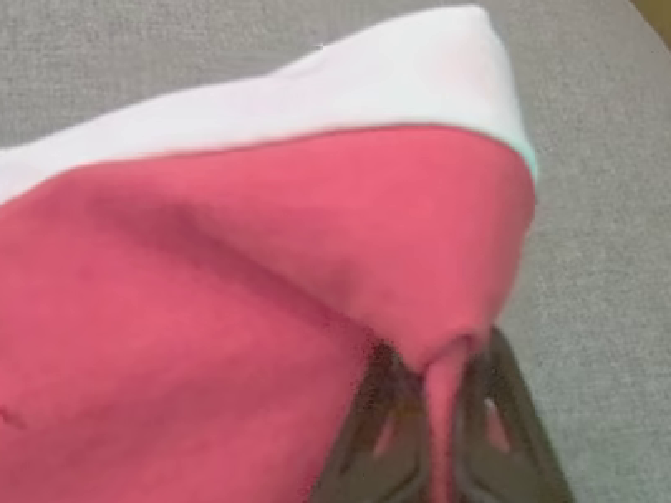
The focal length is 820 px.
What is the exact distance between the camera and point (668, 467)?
0.638 ft

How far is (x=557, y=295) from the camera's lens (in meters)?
0.22

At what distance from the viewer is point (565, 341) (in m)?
0.21

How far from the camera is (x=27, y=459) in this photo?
0.14 metres

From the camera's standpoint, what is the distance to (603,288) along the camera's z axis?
0.22 m

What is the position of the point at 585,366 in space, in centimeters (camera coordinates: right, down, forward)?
(6.5, 3.0, 20.6)

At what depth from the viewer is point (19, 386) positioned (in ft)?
0.48

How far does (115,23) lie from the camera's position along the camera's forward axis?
24.7 cm

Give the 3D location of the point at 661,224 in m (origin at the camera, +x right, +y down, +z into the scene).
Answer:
(0.101, -0.009, 0.244)

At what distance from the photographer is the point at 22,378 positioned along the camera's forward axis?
0.484ft

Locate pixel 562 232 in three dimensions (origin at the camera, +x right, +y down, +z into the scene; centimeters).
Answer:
(6.6, -0.6, 23.1)

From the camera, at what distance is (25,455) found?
14.3 centimetres
